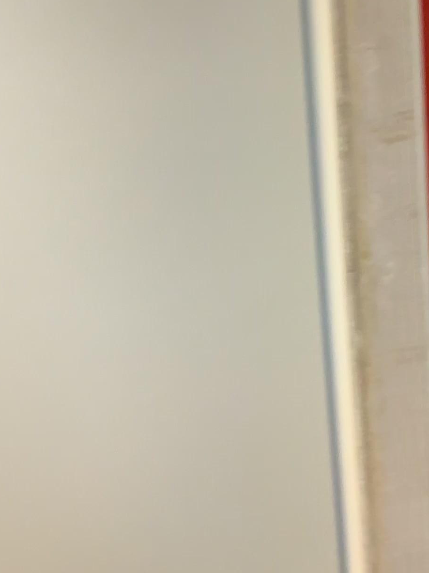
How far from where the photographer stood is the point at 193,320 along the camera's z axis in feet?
3.39

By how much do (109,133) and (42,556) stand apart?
55 cm

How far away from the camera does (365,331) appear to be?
104cm

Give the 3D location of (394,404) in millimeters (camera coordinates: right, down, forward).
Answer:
(252, 166, 1047)

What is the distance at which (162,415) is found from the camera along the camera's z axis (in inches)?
40.6

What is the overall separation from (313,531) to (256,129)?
61 centimetres

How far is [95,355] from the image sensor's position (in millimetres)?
987

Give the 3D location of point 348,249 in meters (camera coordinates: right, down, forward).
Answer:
(0.19, -0.05, 1.05)

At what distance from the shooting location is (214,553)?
1085 millimetres

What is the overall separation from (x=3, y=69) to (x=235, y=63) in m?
0.31

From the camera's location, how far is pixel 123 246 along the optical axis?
985 millimetres

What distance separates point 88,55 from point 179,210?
0.23 metres

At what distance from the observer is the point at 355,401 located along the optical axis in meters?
1.10

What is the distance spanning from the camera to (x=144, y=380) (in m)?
1.02

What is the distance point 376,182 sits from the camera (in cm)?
99

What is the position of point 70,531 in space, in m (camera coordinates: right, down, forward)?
(-0.19, 0.32, 1.00)
